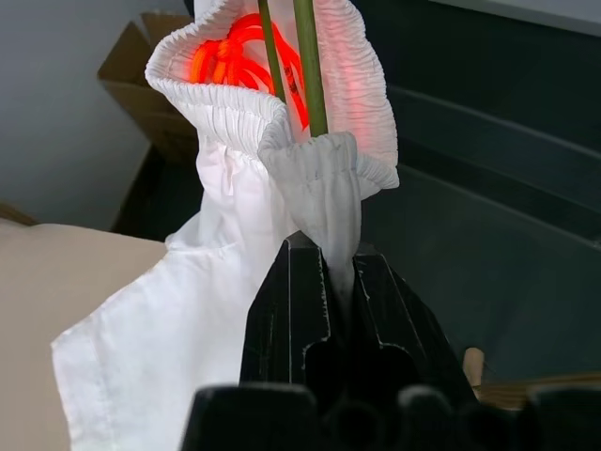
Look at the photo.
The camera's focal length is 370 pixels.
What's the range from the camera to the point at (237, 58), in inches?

Approx. 6.1 in

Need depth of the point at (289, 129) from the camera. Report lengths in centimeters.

Approx. 10.1 cm

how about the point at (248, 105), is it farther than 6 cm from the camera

Yes

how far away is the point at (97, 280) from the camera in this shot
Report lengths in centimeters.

Approx. 31.4 cm

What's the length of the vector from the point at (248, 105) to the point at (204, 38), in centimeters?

Approx. 5.6 cm

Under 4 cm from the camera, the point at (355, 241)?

No

